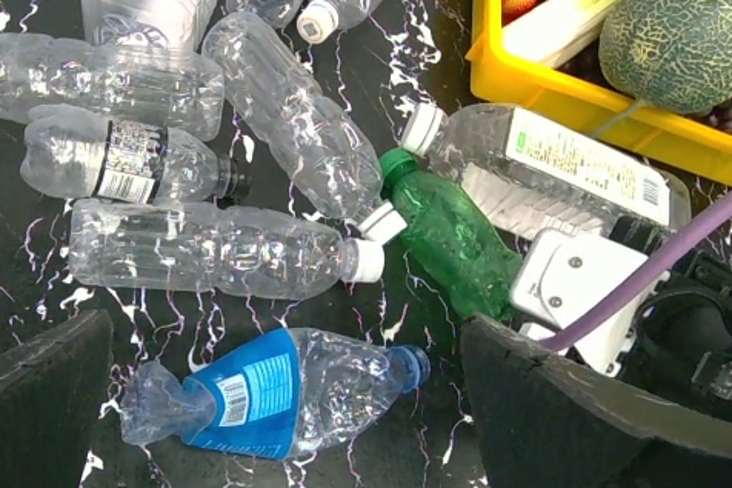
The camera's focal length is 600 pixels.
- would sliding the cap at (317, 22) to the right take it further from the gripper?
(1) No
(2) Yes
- 2
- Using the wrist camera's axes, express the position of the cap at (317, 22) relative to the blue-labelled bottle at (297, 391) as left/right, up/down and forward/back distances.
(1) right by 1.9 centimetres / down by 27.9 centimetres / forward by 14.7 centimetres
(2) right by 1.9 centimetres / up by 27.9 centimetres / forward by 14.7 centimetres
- 2
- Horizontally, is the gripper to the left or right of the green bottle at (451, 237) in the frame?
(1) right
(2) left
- 2
